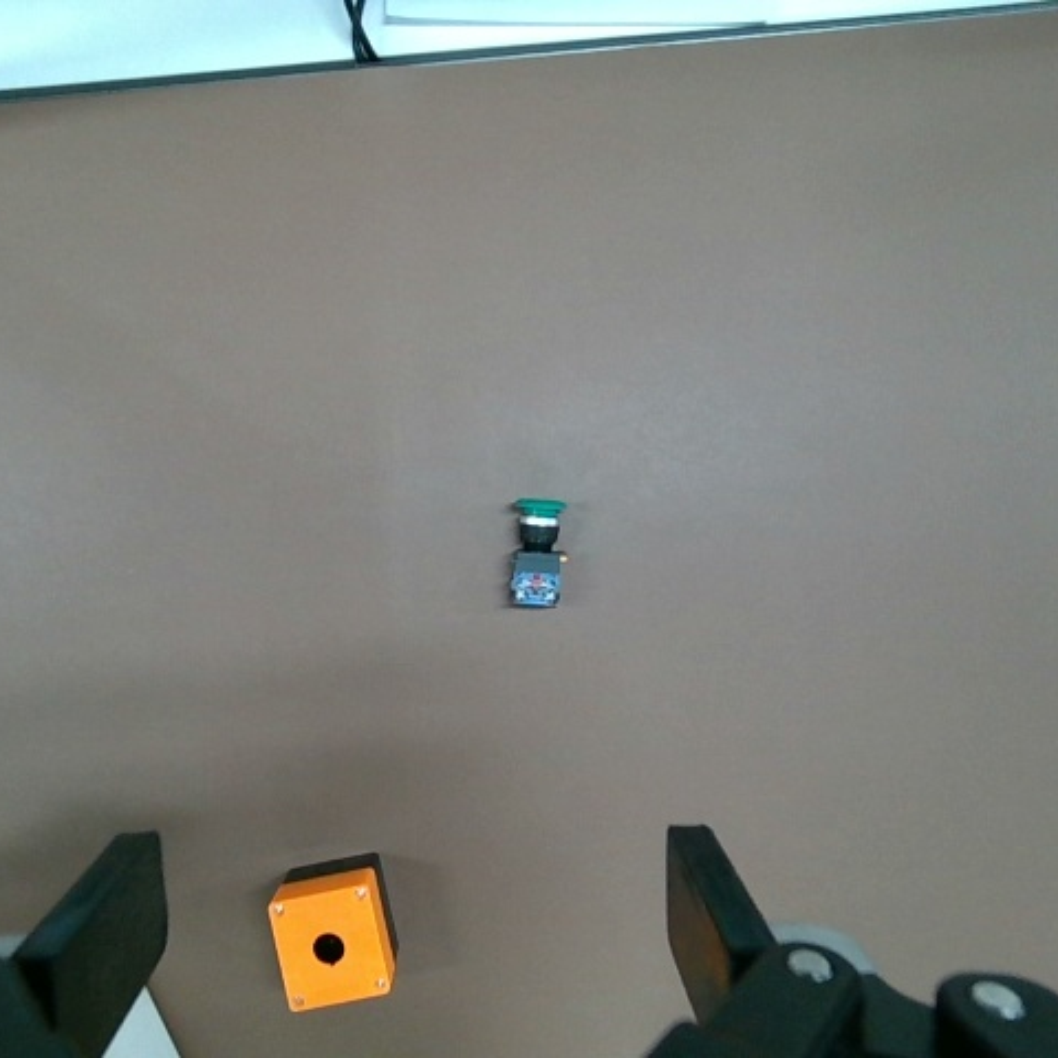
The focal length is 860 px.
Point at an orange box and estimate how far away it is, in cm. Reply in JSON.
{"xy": [331, 924], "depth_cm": 59.2}
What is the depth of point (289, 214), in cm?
65.0
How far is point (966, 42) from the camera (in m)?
0.634
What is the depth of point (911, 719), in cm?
64.2
